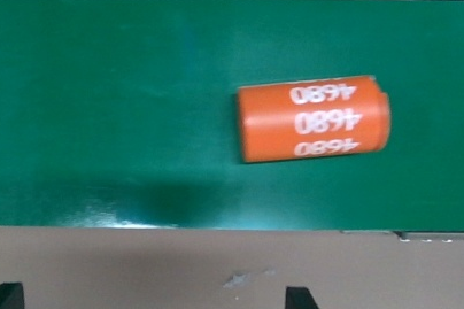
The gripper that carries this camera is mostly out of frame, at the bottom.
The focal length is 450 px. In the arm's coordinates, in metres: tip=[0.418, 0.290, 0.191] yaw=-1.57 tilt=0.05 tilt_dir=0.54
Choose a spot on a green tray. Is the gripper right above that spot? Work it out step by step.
Green tray: pixel (53, 111)
Spot straight below the gripper: (174, 214)
Error right in the image ~ -0.077 m
Error up in the image ~ 0.067 m
Image right, in the arm's axes = (cos(yaw), sin(yaw)) = (cos(-1.57), sin(-1.57)) = (0.001, -1.000)
Image up, in the arm's axes = (-sin(yaw), cos(yaw)) = (1.000, 0.001)
Move = error right * image right + error up * image up = -0.077 * (0.001, -1.000) + 0.067 * (1.000, 0.001) = (0.067, 0.077) m
Goal = tip + move = (0.418, 0.290) + (0.067, 0.077) = (0.485, 0.367) m
Distance to move = sqrt(0.067**2 + 0.077**2) = 0.102 m
Lined up (within 0.02 m)? 0.102 >= 0.02, so no
